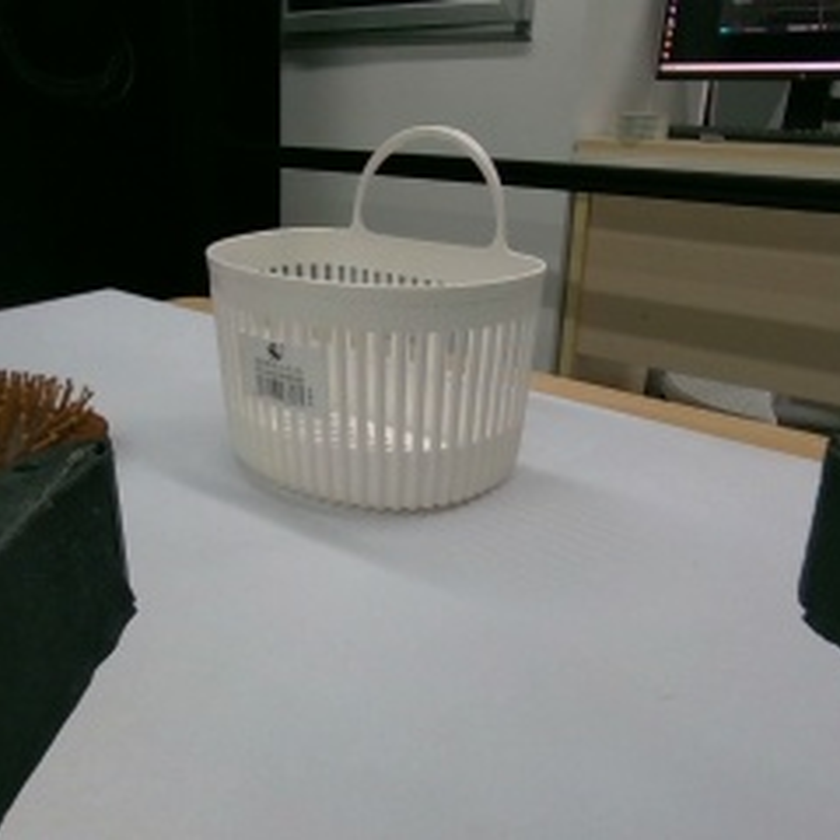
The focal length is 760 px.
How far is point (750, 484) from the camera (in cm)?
36.1
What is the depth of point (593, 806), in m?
0.190
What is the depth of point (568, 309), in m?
1.545
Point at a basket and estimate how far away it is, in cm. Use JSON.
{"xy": [376, 323], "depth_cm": 29.2}
